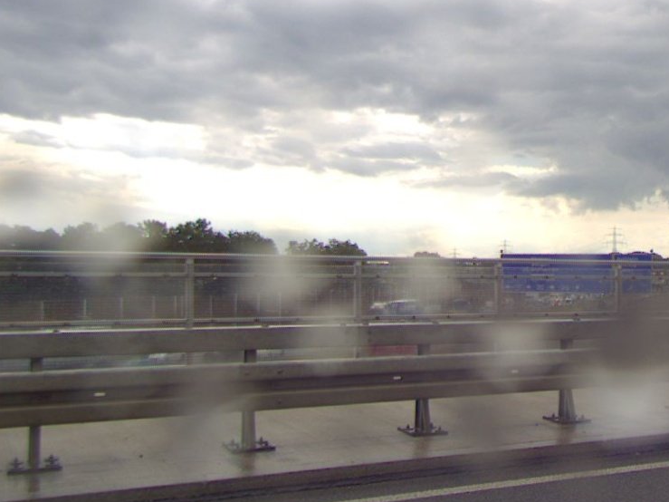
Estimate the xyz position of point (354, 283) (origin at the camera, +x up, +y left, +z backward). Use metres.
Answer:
(-0.35, -0.25, -10.13)

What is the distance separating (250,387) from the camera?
616cm

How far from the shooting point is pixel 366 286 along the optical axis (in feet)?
33.6

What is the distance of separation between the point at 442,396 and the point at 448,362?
1403 mm

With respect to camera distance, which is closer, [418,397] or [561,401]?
[418,397]

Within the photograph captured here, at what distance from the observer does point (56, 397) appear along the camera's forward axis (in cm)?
584

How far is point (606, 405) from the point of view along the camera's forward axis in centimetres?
756

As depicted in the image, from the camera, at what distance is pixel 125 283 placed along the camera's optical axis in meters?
9.34

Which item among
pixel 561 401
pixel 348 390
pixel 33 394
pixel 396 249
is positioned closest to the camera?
pixel 33 394

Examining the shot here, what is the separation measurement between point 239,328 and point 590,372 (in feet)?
9.27

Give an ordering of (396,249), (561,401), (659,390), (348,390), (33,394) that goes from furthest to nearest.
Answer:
(396,249) > (659,390) > (561,401) > (348,390) > (33,394)

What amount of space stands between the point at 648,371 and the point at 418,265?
3.68 meters

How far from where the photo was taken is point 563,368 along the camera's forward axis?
6.97 metres

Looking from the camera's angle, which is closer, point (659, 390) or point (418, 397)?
point (418, 397)

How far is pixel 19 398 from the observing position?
18.9ft

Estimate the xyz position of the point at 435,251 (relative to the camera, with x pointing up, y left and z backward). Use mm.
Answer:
(-7, -1211, -10461)

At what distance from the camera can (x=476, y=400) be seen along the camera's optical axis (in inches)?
311

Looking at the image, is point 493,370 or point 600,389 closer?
point 493,370

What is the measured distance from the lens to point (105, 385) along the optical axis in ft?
19.6

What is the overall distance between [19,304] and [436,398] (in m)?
4.08

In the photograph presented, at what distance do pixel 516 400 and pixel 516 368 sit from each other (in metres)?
0.85

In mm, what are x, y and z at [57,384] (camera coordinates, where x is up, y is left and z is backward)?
(-779, 1635, -5877)

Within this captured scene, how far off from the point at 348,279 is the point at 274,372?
12.3ft
